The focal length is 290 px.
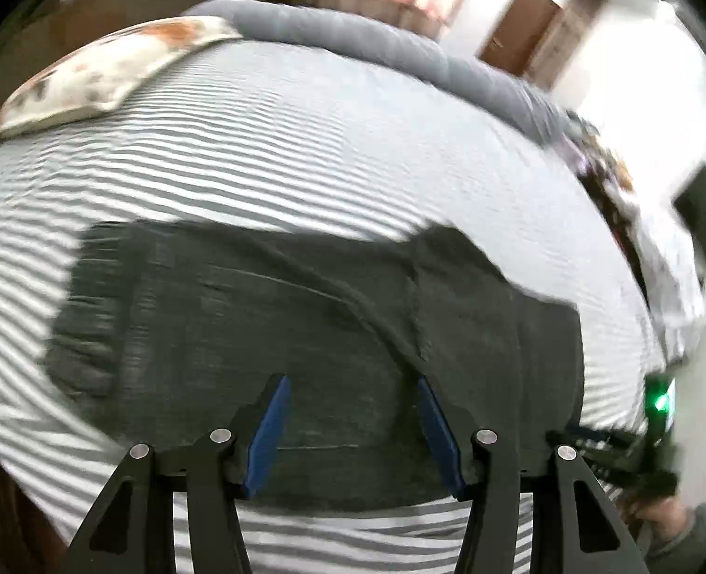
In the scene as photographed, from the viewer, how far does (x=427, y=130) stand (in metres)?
0.475

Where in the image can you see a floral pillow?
(99,76)

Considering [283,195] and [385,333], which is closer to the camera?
[385,333]

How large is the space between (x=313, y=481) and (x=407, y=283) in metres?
0.174

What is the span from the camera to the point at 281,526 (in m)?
0.121

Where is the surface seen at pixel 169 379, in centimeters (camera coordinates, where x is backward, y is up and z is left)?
(-14.9, -5.7, 11.7)

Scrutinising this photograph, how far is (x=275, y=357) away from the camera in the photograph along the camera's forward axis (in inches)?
7.12

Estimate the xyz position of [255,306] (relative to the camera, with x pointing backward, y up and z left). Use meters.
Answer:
(-0.193, -0.013, 0.068)

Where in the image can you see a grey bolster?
[397, 48]

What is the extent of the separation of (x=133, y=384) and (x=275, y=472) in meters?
0.108

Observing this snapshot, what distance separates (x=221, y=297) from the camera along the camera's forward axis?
0.188 m

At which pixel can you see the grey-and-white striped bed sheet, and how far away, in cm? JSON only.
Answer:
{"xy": [304, 141], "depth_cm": 32.3}

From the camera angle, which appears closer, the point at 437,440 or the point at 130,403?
the point at 437,440

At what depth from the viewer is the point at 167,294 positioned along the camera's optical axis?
175mm

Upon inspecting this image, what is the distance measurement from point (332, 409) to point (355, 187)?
0.224 meters

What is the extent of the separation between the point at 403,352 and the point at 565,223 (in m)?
0.574

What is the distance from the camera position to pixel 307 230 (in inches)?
9.68

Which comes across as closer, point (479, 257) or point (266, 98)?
point (479, 257)

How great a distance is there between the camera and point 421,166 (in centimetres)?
38.0

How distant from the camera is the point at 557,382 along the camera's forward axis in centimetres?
26.0
